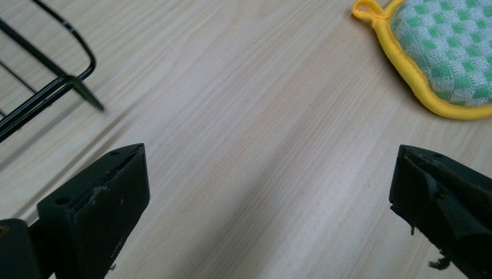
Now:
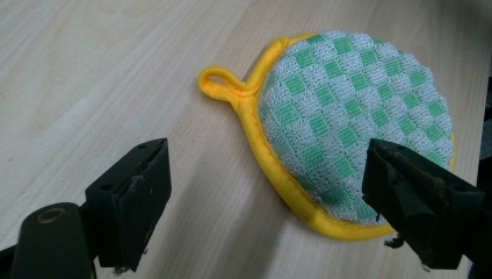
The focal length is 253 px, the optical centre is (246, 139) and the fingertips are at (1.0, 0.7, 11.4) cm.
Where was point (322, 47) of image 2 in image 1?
out of view
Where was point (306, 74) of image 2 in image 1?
[428, 5]
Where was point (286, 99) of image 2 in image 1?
[413, 15]
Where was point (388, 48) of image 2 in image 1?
out of view
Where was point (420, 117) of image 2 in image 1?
out of view
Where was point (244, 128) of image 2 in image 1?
[378, 36]
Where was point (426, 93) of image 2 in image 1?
out of view
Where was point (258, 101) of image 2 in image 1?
[390, 20]
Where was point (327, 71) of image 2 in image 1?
[443, 5]
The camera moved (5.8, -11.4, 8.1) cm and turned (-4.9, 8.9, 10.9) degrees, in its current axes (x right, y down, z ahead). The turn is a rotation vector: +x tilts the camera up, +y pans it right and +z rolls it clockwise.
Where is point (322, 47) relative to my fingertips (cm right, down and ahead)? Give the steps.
In image 1: out of view, so can't triangulate
Estimated depth ≈ 13.0 cm
Right of the camera = (x - centre x) · depth / focal length = (322 - 246) · 13.0 / 253 = 3.9 cm
Down from the camera = (y - centre y) · depth / focal length = (47 - 139) · 13.0 / 253 = -4.7 cm
Offset = (right, down, depth) - fingertips = (3.9, -4.7, 13.0) - (1.0, 0.7, 11.4) = (2.9, -5.4, 1.6) cm
Between the fingers? no
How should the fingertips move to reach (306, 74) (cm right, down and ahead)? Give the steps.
In image 1: (428, 5)
Lens distortion: small
Without the rotation = (428, 5) rotated by (4.9, -8.9, -10.9) degrees = (353, -39)
Disparity in y = -39 - 74 = -113 px
Pixels from centre = -39 - 139 = -178 px
Depth = (focal length · move down - pixels from centre · move ahead) / disparity = (253 · (-11.4) - (-178) · 8.1) / (-113) = (-2884.2 - (-1441.8)) / (-113) = -1442.4 / (-113) = 12.8 cm
Right of the camera = (x - centre x) · depth / focal length = (306 - 246) · 12.8 / 253 = 3.0 cm
Down from the camera = (y - centre y) · depth / focal length = (74 - 139) · 12.8 / 253 = -3.3 cm
Offset = (right, down, depth) - fingertips = (3.0, -3.3, 12.8) - (1.0, 0.7, 11.4) = (2.0, -4.0, 1.4) cm
Between the fingers? no
